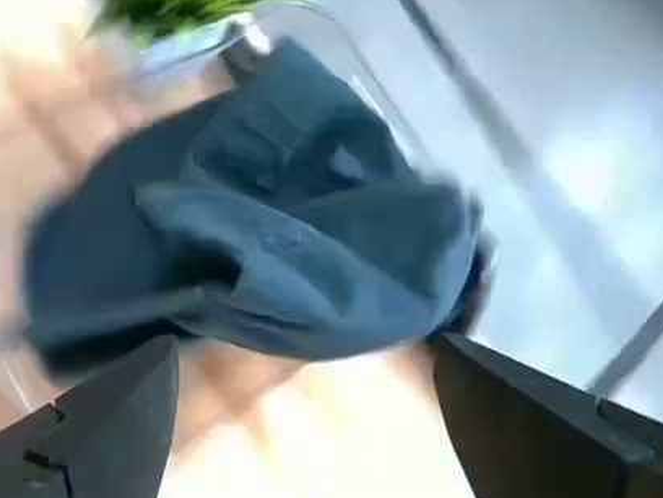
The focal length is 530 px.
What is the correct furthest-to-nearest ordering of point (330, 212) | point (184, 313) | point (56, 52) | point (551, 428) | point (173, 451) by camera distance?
point (56, 52), point (173, 451), point (330, 212), point (184, 313), point (551, 428)

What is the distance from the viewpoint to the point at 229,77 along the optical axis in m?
0.382

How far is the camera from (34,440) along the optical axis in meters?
0.058

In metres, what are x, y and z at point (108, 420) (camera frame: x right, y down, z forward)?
(-0.029, 0.022, 0.065)

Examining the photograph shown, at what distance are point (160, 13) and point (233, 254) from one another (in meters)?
0.149

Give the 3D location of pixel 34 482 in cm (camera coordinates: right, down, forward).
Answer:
(-3.0, 2.3, 4.8)

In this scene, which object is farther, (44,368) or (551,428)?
(44,368)

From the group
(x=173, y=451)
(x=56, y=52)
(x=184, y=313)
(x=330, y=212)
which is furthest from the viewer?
(x=56, y=52)

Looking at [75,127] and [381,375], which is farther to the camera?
[381,375]

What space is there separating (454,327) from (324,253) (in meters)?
0.191

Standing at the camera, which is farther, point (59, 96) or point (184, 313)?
point (59, 96)

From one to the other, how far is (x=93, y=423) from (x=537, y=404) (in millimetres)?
60

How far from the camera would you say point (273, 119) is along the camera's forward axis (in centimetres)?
25.6

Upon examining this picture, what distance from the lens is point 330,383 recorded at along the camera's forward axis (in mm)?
347

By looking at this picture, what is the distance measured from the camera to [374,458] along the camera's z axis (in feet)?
1.132

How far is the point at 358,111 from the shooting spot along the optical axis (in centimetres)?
26.2

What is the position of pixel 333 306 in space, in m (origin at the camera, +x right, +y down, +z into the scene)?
(0.000, 0.022, 0.205)

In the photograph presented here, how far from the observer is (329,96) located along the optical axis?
26.1 cm

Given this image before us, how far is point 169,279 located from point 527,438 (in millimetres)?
187

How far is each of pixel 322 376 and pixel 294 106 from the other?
177 millimetres

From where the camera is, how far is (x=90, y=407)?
0.223 feet

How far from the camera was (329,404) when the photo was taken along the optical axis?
34.2 centimetres

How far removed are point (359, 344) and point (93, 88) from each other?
0.254 metres
